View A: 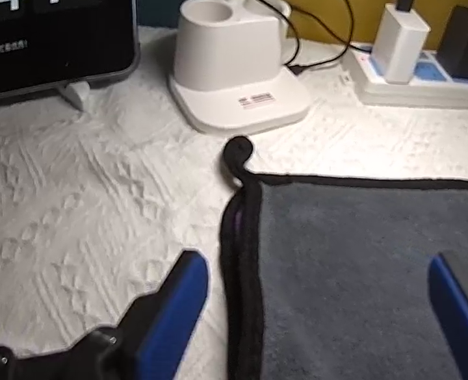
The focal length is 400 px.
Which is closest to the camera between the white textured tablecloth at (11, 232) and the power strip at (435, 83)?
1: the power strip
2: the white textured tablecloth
2: the white textured tablecloth
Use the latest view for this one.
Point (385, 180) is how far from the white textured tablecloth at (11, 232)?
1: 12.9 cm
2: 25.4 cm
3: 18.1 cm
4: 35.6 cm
2: 25.4 cm
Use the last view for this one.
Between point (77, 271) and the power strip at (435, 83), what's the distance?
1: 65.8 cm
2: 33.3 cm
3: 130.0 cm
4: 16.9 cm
2: 33.3 cm
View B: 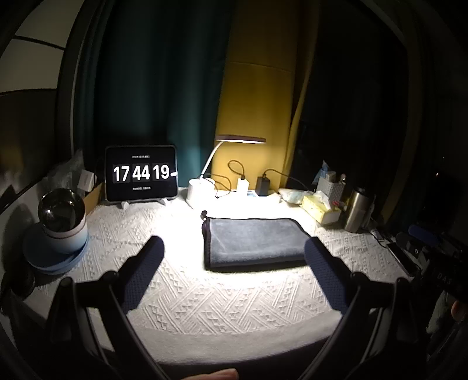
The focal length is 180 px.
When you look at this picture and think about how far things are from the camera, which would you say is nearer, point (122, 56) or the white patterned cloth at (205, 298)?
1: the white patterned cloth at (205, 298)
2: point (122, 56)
1: the white patterned cloth at (205, 298)
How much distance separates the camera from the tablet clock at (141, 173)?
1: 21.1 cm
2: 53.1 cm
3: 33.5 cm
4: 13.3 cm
2: 53.1 cm
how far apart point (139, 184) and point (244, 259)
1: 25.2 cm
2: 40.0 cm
2: 40.0 cm
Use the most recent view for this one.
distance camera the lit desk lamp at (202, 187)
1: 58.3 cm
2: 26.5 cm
1: 58.3 cm
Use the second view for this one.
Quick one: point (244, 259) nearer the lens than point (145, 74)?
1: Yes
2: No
1: Yes
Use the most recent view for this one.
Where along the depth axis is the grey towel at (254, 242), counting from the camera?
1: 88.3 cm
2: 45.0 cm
2: 45.0 cm
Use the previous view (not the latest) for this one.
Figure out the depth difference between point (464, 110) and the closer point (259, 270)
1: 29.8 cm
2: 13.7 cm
2: 13.7 cm
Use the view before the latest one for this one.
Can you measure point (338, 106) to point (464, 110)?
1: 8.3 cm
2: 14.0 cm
2: 14.0 cm
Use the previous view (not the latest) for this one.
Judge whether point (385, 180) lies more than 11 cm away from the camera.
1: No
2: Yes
2: Yes
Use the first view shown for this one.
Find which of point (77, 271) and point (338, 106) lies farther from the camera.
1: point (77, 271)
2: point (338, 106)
2: point (338, 106)
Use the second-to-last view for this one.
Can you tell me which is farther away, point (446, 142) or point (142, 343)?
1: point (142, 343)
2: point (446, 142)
2: point (446, 142)
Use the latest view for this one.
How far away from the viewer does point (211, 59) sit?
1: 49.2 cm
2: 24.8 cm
1: 49.2 cm
